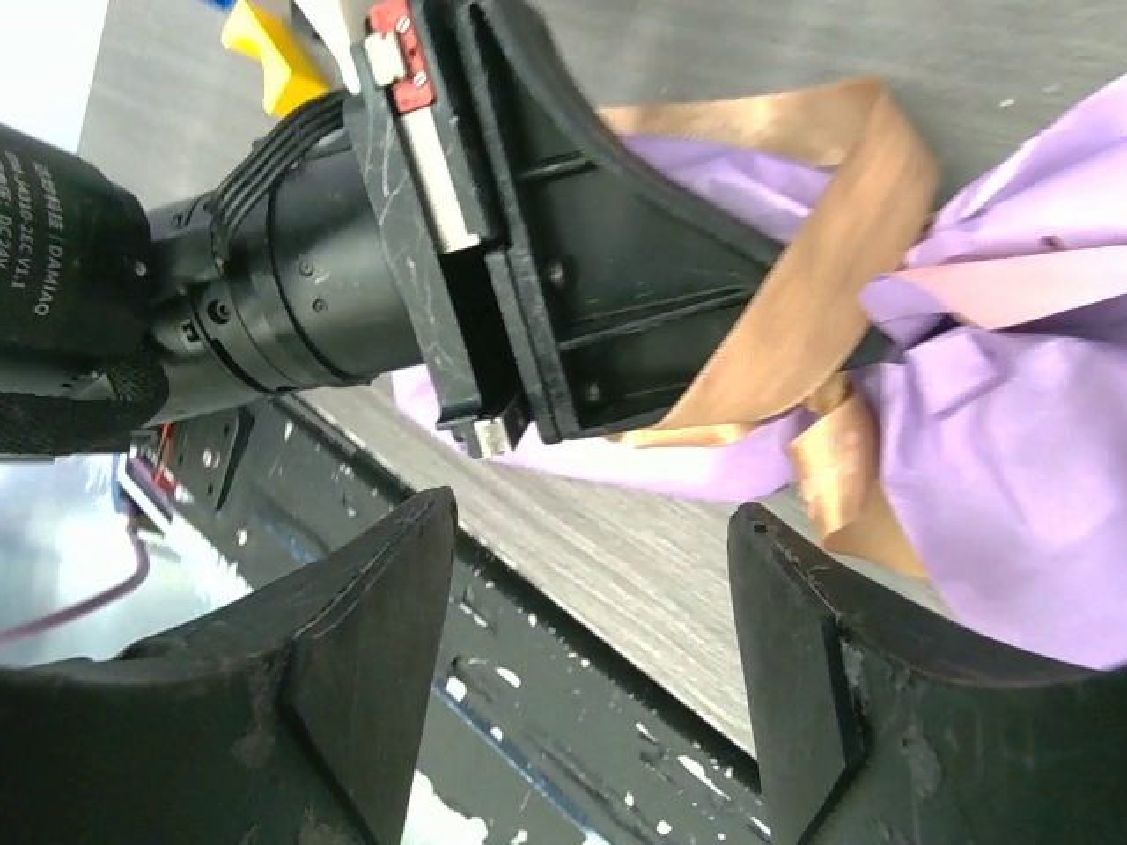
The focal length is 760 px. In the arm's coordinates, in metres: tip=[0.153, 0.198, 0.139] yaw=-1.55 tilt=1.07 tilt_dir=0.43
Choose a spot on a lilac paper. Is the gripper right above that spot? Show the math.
Lilac paper: pixel (1113, 453)
Spot straight below the gripper: (822, 493)
Offset right in the picture ≈ 0.084 m
Offset up in the picture ≈ 0.012 m
Picture right, in the arm's axes = (cos(yaw), sin(yaw)) = (cos(-1.55), sin(-1.55)) = (0.021, -1.000)
Picture up, in the arm's axes = (-sin(yaw), cos(yaw)) = (1.000, 0.021)
Move = offset right × picture right + offset up × picture up = 0.084 × (0.021, -1.000) + 0.012 × (1.000, 0.021) = (0.014, -0.084) m
Target = tip + move = (0.153, 0.198) + (0.014, -0.084) = (0.167, 0.114) m
Length of the move = √(0.014² + (-0.084)²) = 0.085 m
Lined up (within 0.02 m)? 0.085 ≥ 0.02, so no
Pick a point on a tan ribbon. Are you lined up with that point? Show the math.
Tan ribbon: pixel (830, 124)
Spot straight below the gripper: (822, 493)
Offset right in the picture ≈ 0.007 m
Offset up in the picture ≈ 0.123 m
Picture right, in the arm's axes = (cos(yaw), sin(yaw)) = (cos(-1.55), sin(-1.55)) = (0.021, -1.000)
Picture up, in the arm's axes = (-sin(yaw), cos(yaw)) = (1.000, 0.021)
Move = offset right × picture right + offset up × picture up = 0.007 × (0.021, -1.000) + 0.123 × (1.000, 0.021) = (0.123, -0.004) m
Target = tip + move = (0.153, 0.198) + (0.123, -0.004) = (0.276, 0.194) m
Length of the move = √(0.123² + (-0.004)²) = 0.123 m
Lined up (within 0.02 m)? 0.123 ≥ 0.02, so no
